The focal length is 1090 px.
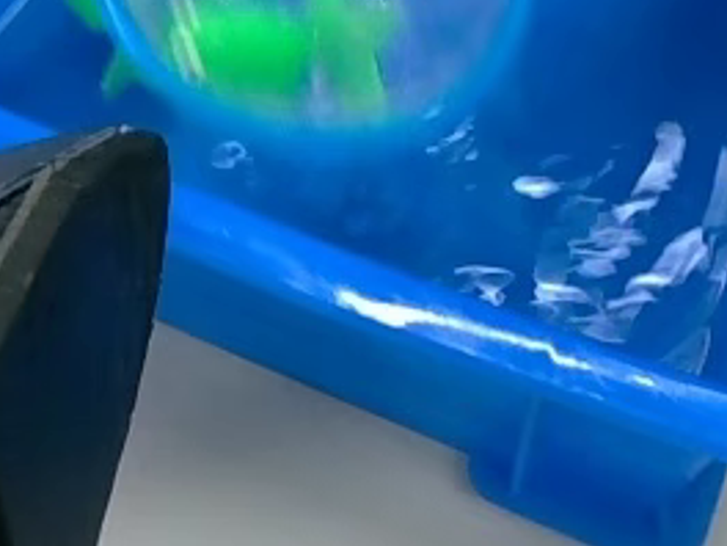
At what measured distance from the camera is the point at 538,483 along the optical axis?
0.642 ft

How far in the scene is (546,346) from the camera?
0.488 ft

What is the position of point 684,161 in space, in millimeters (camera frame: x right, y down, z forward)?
(67, -24, 221)

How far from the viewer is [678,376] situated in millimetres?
145

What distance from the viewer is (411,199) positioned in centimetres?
21.9

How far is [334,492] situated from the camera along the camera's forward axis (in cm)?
20.2

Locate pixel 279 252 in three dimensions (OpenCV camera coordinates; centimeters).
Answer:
(-1.2, -0.3, 15.9)

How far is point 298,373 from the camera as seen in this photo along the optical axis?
0.207m

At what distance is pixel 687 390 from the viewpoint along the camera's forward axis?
14.3 centimetres

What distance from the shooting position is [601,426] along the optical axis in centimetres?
17.0

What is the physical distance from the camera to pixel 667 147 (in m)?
0.223

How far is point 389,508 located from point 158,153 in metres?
0.118

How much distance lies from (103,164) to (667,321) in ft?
0.489

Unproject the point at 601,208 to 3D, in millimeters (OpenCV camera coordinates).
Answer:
(48, -13, 218)
